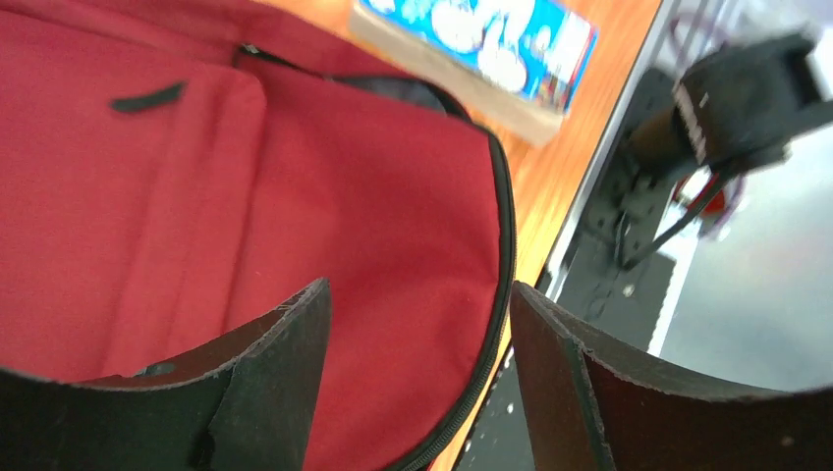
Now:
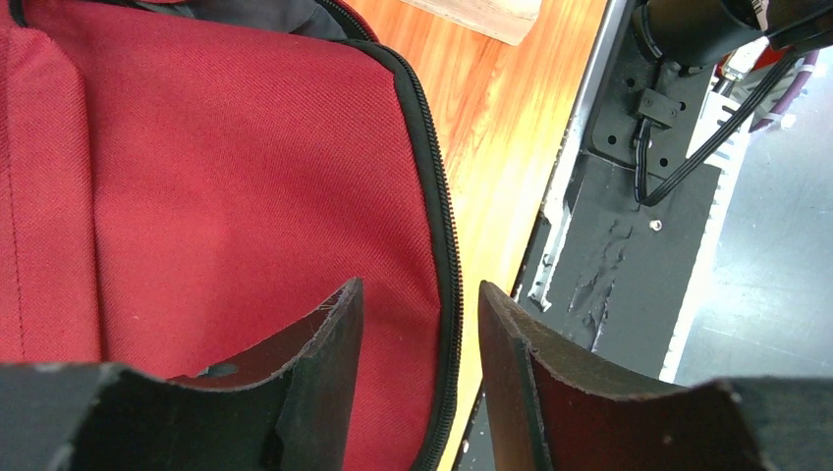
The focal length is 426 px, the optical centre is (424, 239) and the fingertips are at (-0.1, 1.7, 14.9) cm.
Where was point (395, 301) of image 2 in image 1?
[466, 278]
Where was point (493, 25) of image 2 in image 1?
[527, 131]
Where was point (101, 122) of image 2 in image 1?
[268, 137]
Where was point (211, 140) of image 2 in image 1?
[344, 160]
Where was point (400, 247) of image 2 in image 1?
[476, 240]
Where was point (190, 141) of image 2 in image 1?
[325, 160]
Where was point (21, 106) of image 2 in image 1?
[229, 116]
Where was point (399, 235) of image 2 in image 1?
[476, 232]
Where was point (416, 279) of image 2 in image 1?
[485, 263]
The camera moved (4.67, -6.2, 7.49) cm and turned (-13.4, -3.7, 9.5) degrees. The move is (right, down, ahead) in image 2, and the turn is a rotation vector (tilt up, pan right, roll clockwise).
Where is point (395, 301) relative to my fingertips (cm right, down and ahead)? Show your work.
Same point in image 1: (466, 278)
Lens distortion: small
Corrected for the turn = (466, 278) rotated by (13.4, 3.7, -9.5) degrees = (492, 168)
Disparity in y = 168 - 301 = -133 px
Pixels from centre = 168 - 239 = -71 px
Depth = (focal length * move down - pixels from centre * move ahead) / disparity = (426 * (-6.2) - (-71) * 7.49) / (-133) = (-2641.2 - (-531.79)) / (-133) = -2109.41 / (-133) = 15.9 cm
Right of the camera = (x - centre x) * depth / focal length = (395 - 424) * 15.9 / 426 = -1.1 cm
Down from the camera = (y - centre y) * depth / focal length = (301 - 239) * 15.9 / 426 = 2.3 cm
From the fingertips = (right, down, depth) - fingertips = (-1.1, 2.3, 15.9) - (-0.1, 1.7, 14.9) = (-1.0, 0.6, 1.0) cm
Between the fingers? maybe
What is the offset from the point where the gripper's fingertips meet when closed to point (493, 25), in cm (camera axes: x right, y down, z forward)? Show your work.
Same point in image 1: (527, 131)
Lens distortion: small
Corrected for the turn = (527, 131) rotated by (13.4, 3.7, -9.5) degrees = (538, -7)
Disparity in x = 538 - 493 = 45 px
Pixels from centre = 538 - 424 = 114 px
Depth = (focal length * move right - pixels from centre * move ahead) / disparity = (426 * 4.67 - 114 * 7.49) / 45 = (1989.42 - 853.86) / 45 = 1135.56 / 45 = 25.2 cm
Right of the camera: about 4.1 cm
Down from the camera: about -12.8 cm
From the fingertips = (right, down, depth) - fingertips = (4.1, -12.8, 25.2) - (-0.1, 1.7, 14.9) = (4.2, -14.5, 10.3) cm
Between the fingers? no
